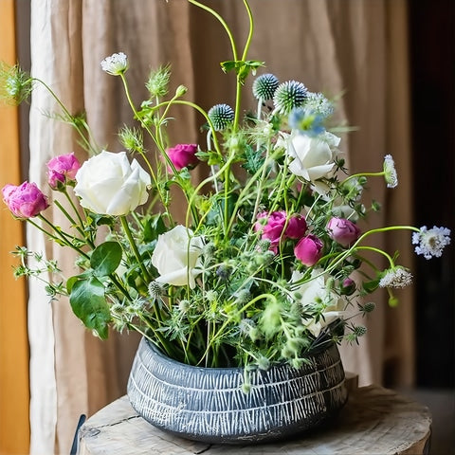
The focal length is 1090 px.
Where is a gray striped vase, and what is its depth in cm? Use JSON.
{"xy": [227, 399], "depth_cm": 116.0}
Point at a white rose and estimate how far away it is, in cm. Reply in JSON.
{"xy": [111, 184], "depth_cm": 110.2}
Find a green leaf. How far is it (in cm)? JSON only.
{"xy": [91, 305], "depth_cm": 113.5}
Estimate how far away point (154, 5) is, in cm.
155.3
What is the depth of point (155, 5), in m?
1.554
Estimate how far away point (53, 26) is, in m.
1.415
